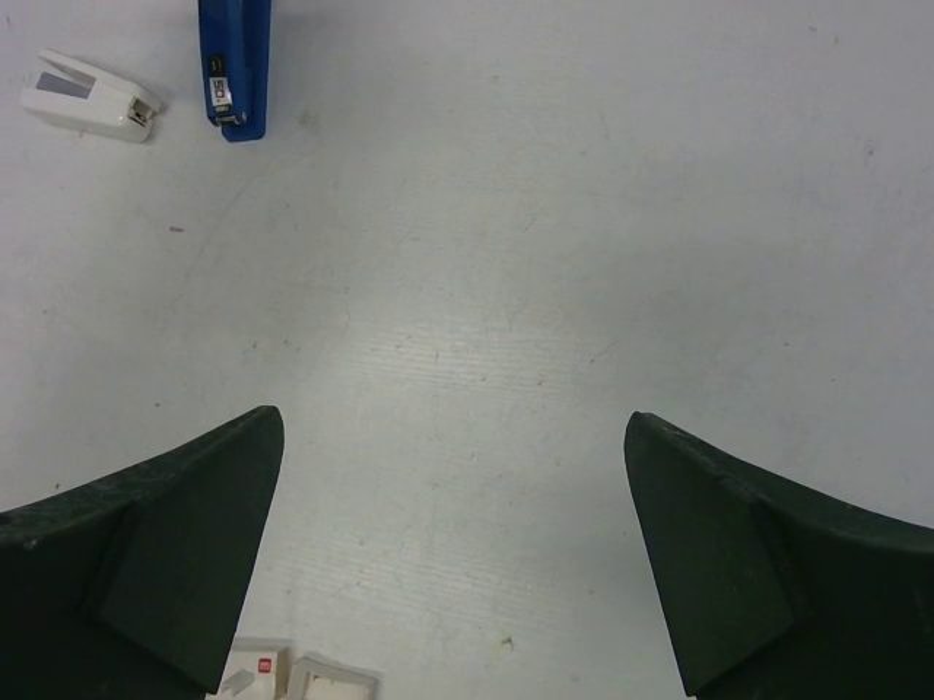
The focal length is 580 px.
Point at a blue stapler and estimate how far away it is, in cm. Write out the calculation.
Location: (231, 25)
Opposite edges: (203, 70), (267, 70)
Apparent span = 267 − 203 = 64 px
Real span ≈ 4.8 cm
Distance = focal length × real span / apparent span = 580 × 4.8 / 64 = 43.5 cm
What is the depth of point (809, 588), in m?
0.071
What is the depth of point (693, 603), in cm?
10.5
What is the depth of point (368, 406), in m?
0.390
